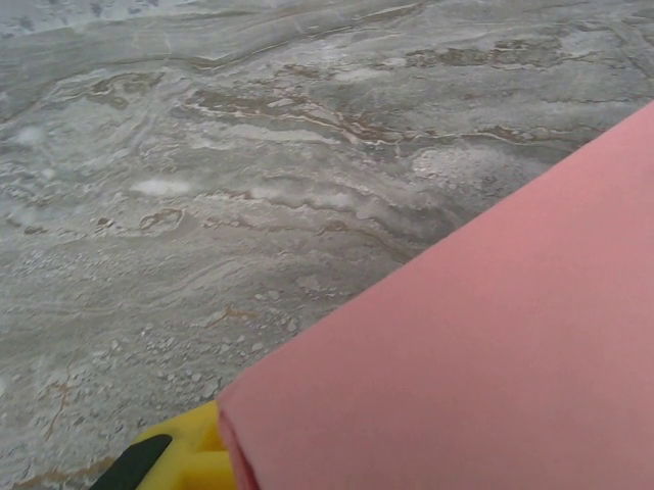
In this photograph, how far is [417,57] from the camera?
29.4 centimetres

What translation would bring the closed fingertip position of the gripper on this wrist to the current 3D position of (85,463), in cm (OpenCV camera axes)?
(-8.3, 3.7, 3.9)

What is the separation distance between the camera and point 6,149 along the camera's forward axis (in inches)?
9.53

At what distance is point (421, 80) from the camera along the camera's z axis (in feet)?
0.898

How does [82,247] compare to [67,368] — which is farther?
[82,247]

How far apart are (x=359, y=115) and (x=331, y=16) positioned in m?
0.152

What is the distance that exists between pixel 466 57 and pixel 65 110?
0.927 ft

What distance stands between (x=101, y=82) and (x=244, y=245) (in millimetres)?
202

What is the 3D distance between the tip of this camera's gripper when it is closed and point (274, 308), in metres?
0.078

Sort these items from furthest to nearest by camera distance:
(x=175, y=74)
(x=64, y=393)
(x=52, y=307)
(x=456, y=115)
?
(x=175, y=74) → (x=456, y=115) → (x=52, y=307) → (x=64, y=393)

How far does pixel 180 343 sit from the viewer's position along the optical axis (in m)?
0.157

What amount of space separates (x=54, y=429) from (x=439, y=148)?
21.7 cm

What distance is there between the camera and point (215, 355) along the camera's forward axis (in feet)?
0.505

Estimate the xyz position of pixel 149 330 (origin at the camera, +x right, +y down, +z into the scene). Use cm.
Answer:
(-7.4, 3.4, 16.2)

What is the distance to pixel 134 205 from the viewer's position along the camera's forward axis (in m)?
0.207

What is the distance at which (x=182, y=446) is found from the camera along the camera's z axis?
0.197 ft

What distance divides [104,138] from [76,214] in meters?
0.066

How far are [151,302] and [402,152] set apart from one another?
0.492 feet

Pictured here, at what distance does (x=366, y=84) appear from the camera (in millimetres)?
273

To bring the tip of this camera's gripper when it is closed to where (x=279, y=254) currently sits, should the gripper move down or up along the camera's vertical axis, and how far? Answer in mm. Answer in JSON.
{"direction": "up", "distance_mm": 31}

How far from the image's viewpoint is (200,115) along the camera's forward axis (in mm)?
256

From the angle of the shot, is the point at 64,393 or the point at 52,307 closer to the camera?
the point at 64,393

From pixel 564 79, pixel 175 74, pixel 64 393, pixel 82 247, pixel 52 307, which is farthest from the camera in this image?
pixel 175 74

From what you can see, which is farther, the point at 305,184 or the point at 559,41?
the point at 559,41

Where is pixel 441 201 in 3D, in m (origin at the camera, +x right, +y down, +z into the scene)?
(0.055, -0.022, 0.201)

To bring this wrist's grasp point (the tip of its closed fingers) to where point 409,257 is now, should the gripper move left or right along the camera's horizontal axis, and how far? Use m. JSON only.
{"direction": "right", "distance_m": 0.033}

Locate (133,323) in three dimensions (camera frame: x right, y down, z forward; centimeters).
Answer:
(-8.2, 3.2, 16.4)
